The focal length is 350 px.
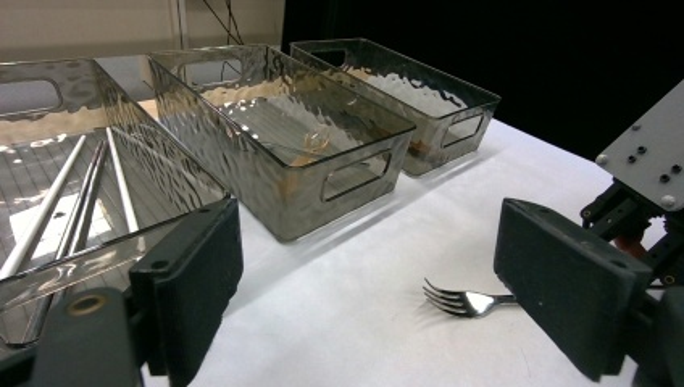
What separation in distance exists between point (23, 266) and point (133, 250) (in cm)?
11.9

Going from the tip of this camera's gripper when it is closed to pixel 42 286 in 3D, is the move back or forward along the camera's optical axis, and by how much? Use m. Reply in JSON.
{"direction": "forward", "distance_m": 0.040}

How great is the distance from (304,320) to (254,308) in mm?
35

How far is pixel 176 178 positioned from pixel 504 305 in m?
0.28

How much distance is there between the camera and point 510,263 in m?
0.09

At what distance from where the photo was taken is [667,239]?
231 mm

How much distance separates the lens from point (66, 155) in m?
0.33

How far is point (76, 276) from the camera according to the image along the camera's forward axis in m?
0.16

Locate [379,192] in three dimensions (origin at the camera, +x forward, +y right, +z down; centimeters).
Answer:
(35.4, 3.8, -0.1)

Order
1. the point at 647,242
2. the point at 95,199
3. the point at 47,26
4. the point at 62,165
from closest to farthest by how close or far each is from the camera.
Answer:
the point at 95,199 → the point at 62,165 → the point at 647,242 → the point at 47,26

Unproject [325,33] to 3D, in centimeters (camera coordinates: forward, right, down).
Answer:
(128.8, -6.3, -59.3)

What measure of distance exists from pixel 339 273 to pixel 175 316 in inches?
8.41

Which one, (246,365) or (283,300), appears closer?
(246,365)

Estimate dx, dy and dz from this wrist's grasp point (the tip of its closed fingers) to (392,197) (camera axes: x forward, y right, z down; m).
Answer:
(0.252, 0.043, -0.004)

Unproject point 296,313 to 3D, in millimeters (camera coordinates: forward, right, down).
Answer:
(240, -32, 82)

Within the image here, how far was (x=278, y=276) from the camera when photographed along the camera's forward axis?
10.34 inches

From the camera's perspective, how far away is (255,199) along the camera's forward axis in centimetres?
29.5

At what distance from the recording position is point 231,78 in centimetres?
45.8

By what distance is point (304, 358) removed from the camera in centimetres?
21.6

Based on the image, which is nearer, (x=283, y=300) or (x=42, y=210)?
(x=283, y=300)

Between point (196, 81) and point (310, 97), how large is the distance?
0.14 m

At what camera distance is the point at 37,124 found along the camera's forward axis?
13.41 inches

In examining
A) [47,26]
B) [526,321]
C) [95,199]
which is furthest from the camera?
[47,26]

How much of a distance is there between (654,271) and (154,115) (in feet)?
1.64

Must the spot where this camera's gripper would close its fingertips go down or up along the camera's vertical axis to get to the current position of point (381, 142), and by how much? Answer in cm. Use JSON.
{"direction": "up", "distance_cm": 5.1}

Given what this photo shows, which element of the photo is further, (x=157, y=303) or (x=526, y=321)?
(x=526, y=321)

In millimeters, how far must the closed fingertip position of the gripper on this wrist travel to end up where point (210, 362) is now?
157
